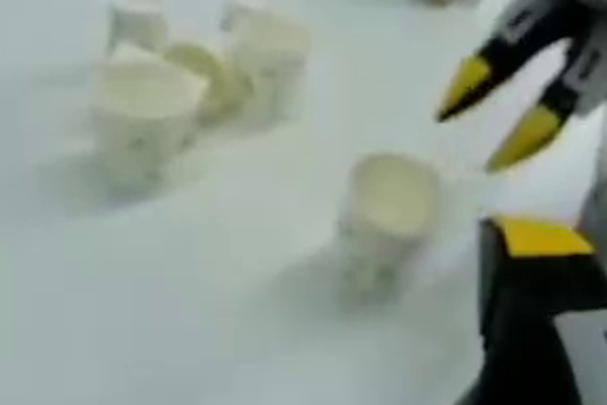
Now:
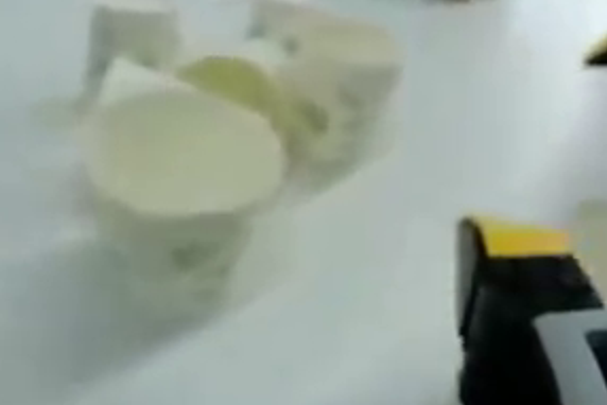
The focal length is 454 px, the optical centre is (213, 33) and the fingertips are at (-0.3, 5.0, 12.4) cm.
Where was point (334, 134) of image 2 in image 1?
[258, 99]
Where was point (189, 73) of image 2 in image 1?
[170, 52]
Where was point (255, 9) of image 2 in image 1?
[226, 11]
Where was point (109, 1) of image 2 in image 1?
[118, 1]
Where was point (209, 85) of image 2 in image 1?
[180, 61]
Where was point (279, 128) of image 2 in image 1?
[214, 90]
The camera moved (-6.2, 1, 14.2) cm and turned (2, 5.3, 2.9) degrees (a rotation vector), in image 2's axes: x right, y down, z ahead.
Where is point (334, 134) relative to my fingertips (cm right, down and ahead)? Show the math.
In image 1: (258, 99)
Lens distortion: small
Without the rotation = (258, 99) rotated by (-2, -5.3, -2.9) degrees = (220, 114)
Parallax in x = 220 - 334 = -114 px
Pixels from centre = 220 - 213 = 7 px
Depth = (focal length × move right - pixels from centre × move ahead) / parallax = (454 × (-6.2) - 7 × 14.2) / (-114) = (-2814.8 - 99.4) / (-114) = -2914.2 / (-114) = 25.6 cm
Right of the camera ≈ 7.1 cm
Down from the camera ≈ 5.9 cm
Offset = (right, down, depth) - fingertips = (7.1, 5.9, 25.6) - (-0.3, 5.0, 12.4) = (7.4, 0.9, 13.2) cm
Between the fingers? no
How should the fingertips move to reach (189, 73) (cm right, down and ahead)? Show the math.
In image 1: (170, 52)
Lens distortion: small
Without the rotation = (170, 52) rotated by (-2, -5.3, -2.9) degrees = (128, 72)
Parallax in x = 128 - 189 = -61 px
Pixels from centre = 128 - 213 = -85 px
Depth = (focal length × move right - pixels from centre × move ahead) / parallax = (454 × (-6.2) - (-85) × 14.2) / (-61) = (-2814.8 - (-1207)) / (-61) = -1607.8 / (-61) = 26.4 cm
Right of the camera = (x - centre x) × depth / focal length = (189 - 213) × 26.4 / 454 = -1.4 cm
Down from the camera = (y - centre y) × depth / focal length = (73 - 33) × 26.4 / 454 = 2.3 cm
Offset = (right, down, depth) - fingertips = (-1.4, 2.3, 26.4) - (-0.3, 5.0, 12.4) = (-1.1, -2.7, 14.0) cm
Between the fingers? no
